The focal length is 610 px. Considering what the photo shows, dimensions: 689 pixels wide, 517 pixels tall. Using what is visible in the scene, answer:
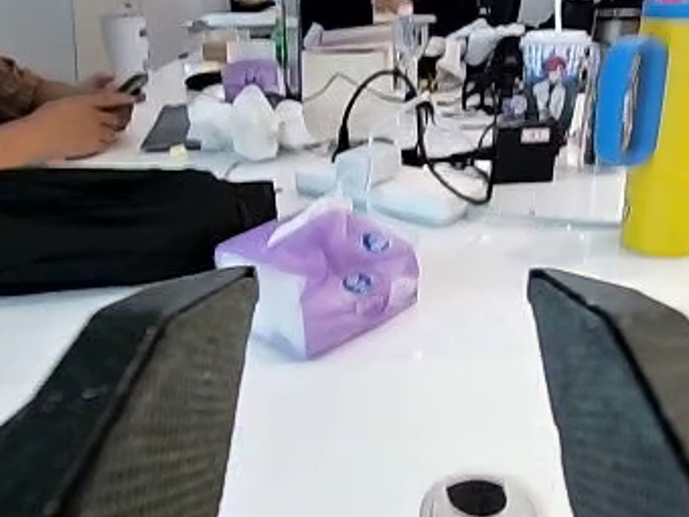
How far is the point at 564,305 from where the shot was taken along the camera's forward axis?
83 mm

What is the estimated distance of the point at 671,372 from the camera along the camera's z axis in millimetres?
62

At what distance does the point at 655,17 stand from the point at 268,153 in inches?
20.94

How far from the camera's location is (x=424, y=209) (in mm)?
631

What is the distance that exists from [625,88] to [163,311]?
477 mm

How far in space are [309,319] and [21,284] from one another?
0.869 ft

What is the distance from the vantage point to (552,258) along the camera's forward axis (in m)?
0.545

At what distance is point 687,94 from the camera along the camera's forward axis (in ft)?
1.549

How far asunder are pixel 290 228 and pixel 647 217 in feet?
1.055

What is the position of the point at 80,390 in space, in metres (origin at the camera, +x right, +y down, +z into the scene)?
(-0.026, 0.013, 0.064)

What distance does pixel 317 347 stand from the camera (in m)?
0.418

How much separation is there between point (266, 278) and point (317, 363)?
6.7 cm

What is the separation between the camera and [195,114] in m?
0.856

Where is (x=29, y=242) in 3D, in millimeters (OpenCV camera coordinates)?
(-257, -14, 522)

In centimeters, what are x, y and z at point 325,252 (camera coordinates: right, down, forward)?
(-1.3, -0.4, 43.9)

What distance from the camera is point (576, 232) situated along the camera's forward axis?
598 millimetres

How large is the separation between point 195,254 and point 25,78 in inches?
32.68

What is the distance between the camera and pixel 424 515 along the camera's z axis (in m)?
0.284
